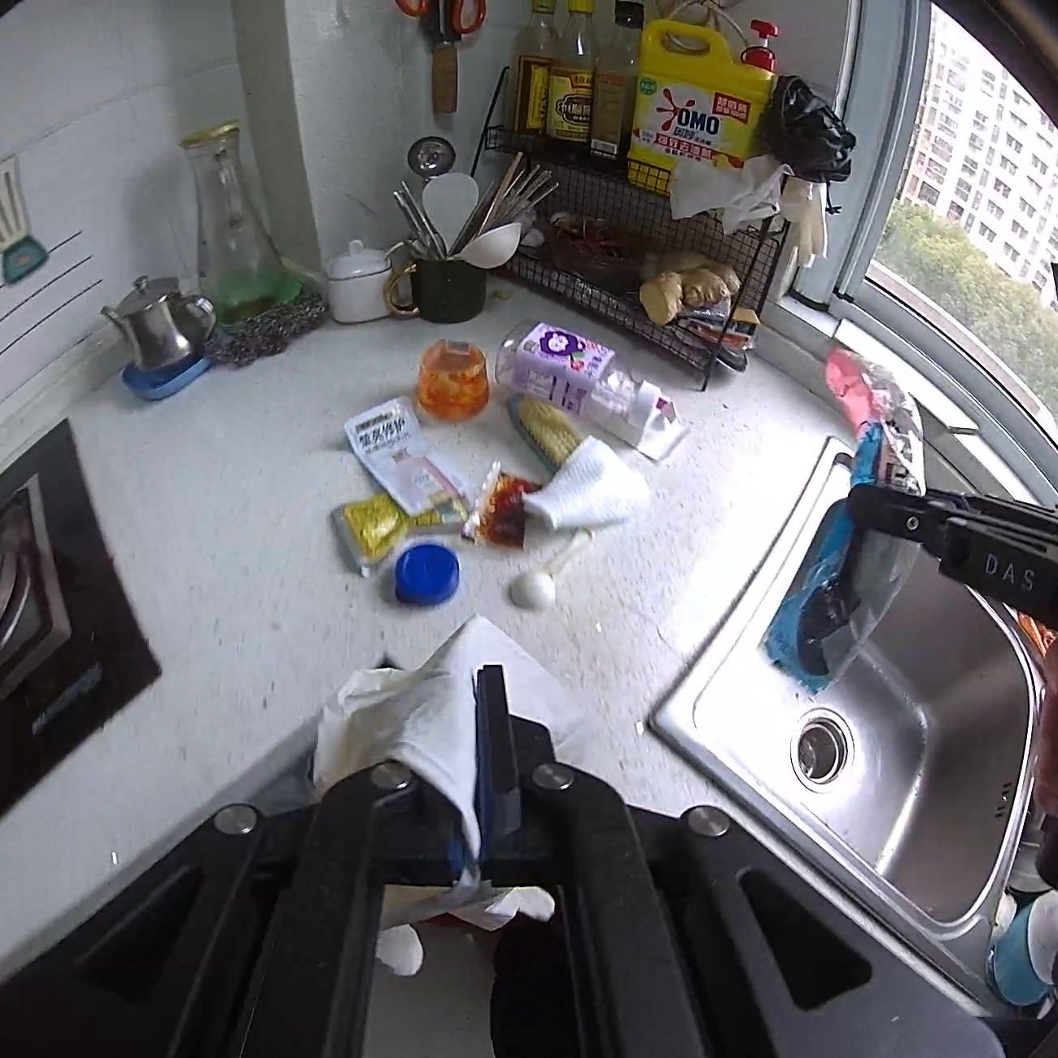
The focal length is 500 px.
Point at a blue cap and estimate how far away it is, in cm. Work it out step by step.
Pixel: (427, 574)
Edge pixels: (392, 574), (459, 574)
Span in the image = 459 - 392 = 67 px
Physical span ~ 4.4 cm
Depth = focal length * physical span / span in the image = 500 * 4.4 / 67 = 32.8 cm
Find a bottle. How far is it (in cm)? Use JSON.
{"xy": [563, 375], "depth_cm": 36.6}
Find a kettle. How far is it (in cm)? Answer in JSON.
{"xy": [159, 334], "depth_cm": 43.5}
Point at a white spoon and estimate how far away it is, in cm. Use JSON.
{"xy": [544, 579], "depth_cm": 33.7}
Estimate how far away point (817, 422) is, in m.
0.453
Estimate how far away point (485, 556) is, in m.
0.356
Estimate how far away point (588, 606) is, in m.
0.334
